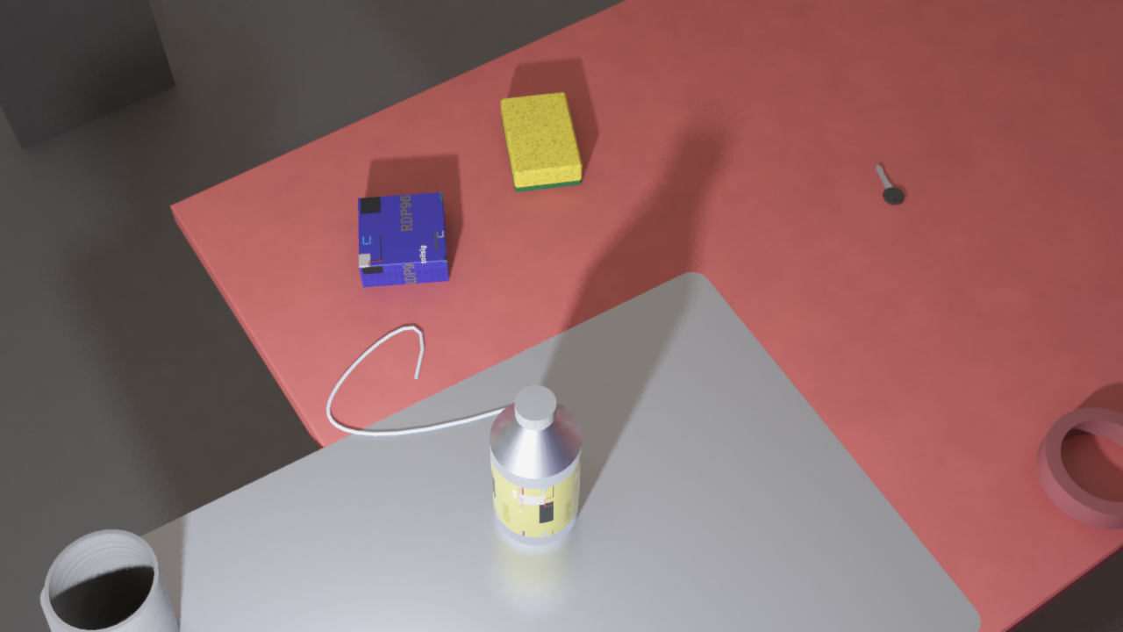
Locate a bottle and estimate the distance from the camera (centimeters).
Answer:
(535, 467), 94.0 centimeters

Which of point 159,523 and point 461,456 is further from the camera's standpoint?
point 159,523

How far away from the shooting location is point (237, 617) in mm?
1000

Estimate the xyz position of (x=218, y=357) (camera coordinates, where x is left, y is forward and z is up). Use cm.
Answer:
(58.4, 219.9, -7.1)

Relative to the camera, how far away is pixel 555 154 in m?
1.239

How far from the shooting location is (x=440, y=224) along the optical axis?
118.5cm

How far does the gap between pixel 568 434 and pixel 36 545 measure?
135.6 centimetres

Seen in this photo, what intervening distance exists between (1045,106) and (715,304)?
1.427 feet

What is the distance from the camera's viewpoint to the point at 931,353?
1.148 meters

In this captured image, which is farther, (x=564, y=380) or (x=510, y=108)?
(x=510, y=108)

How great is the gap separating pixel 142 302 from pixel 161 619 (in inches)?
56.35

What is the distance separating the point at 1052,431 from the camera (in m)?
1.076

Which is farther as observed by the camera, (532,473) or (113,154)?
(113,154)

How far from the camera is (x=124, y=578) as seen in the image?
96.2 cm

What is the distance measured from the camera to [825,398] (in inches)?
44.10

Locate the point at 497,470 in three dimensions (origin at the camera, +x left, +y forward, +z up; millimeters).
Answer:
(47, 964, -115)

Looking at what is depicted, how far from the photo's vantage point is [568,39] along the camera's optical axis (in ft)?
4.499

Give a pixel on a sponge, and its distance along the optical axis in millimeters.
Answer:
(540, 142), 1248 millimeters

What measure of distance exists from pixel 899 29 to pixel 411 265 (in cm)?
60.5
